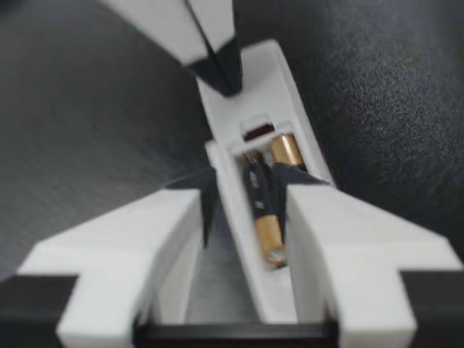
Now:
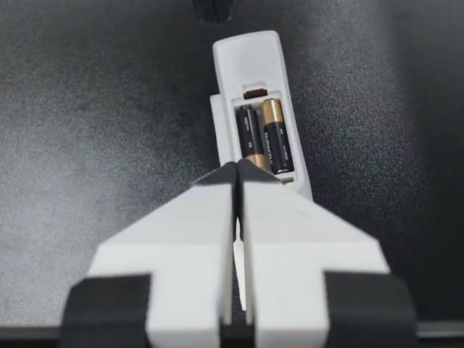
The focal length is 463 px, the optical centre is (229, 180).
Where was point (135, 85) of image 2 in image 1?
[114, 147]
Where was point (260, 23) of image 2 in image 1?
[255, 35]
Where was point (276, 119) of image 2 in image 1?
[294, 162]
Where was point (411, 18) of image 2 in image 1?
out of view
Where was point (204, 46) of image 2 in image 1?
[189, 80]
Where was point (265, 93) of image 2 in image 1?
[272, 129]
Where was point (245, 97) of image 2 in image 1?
[245, 139]
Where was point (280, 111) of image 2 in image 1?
[297, 149]
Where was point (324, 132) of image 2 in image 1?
[367, 163]
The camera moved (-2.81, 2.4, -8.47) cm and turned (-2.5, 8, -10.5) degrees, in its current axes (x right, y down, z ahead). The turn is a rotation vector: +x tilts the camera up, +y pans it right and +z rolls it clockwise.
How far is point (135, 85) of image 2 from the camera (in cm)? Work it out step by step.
Match in image 1: (114, 147)
Lens distortion: small
Corrected for the turn = (114, 147) rotated by (2.5, -8, 10.5) degrees = (52, 97)
Shift in x = 52 - 135 = -83 px
Pixels from centre = 52 - 229 = -177 px
Depth = (focal length × move right - pixels from centre × move ahead) / shift = (463 × (-2.81) - (-177) × (-8.47)) / (-83) = (-1301.03 - 1499.19) / (-83) = -2800.22 / (-83) = 33.7 cm
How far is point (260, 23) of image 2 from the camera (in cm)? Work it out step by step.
Match in image 1: (255, 35)
Lens distortion: small
Corrected for the turn = (255, 35) rotated by (2.5, -8, 10.5) degrees = (219, 14)
Shift in x = 219 - 260 = -41 px
Pixels from centre = 219 - 229 = -10 px
Depth = (focal length × move right - pixels from centre × move ahead) / shift = (463 × (-2.81) - (-10) × (-8.47)) / (-41) = (-1301.03 - 84.7) / (-41) = -1385.73 / (-41) = 33.8 cm
